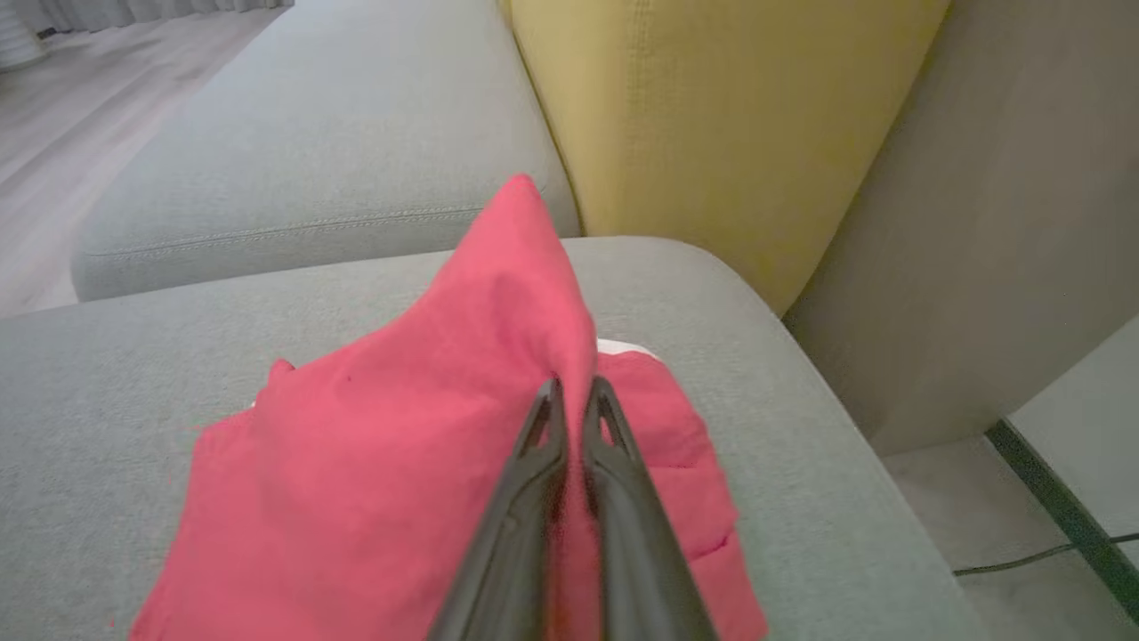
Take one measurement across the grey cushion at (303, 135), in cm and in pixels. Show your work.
True span ≈ 52.2 cm
Edge pixels: (135, 158), (538, 105)
Span in the image = √((538 − 135)² + (158 − 105)²) = 406 px
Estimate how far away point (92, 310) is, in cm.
31.1
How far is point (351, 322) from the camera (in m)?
0.290
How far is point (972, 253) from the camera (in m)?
0.391
